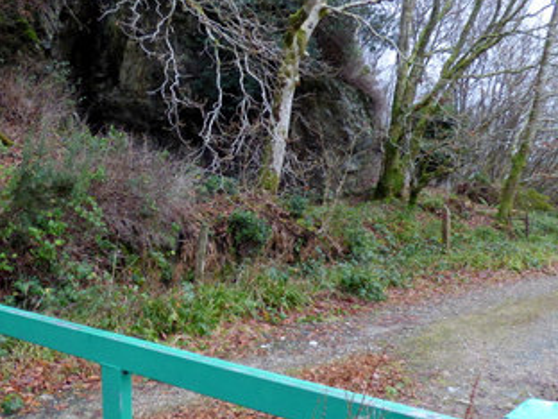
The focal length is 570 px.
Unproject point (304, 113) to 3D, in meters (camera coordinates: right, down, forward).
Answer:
(0.59, -2.38, 14.90)

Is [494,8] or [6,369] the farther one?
[494,8]

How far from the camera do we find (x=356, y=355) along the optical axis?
6.09m

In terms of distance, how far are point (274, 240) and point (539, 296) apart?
4.70 meters

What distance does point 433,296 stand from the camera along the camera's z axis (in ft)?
32.3

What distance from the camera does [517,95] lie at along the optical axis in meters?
16.3

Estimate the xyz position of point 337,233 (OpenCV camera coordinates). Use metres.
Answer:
(1.06, 0.50, 10.91)

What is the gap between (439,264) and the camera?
39.2ft

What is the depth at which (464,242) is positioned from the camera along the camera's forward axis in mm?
14420

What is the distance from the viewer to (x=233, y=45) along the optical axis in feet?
36.0

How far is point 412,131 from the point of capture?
623 inches

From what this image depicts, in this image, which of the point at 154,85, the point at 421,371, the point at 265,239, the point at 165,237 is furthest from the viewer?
the point at 154,85

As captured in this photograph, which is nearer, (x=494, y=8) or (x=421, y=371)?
(x=421, y=371)

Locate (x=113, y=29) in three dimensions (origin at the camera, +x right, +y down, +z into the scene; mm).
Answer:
(-3685, -3918, 12558)

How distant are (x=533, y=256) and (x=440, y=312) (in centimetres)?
657

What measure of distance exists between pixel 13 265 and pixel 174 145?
708 cm

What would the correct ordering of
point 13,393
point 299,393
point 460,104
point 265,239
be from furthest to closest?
point 460,104 → point 265,239 → point 13,393 → point 299,393

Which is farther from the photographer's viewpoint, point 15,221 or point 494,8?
point 494,8

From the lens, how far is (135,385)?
15.6 ft

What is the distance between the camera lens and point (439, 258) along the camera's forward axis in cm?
1227

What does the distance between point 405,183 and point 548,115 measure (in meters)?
4.37

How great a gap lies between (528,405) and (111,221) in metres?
6.45

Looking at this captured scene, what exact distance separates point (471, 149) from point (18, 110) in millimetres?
11400
